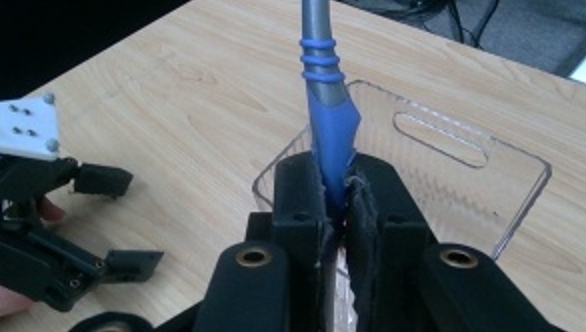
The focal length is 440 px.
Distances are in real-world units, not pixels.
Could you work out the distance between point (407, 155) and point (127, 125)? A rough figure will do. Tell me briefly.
11 inches
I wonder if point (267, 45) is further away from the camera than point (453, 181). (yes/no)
Yes.
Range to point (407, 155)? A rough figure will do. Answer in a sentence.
Its depth is about 10 inches.
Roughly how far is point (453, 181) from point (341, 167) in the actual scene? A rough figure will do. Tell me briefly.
Roughly 6 inches in a straight line.
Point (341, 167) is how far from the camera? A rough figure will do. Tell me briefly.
Somewhere near 4 inches.
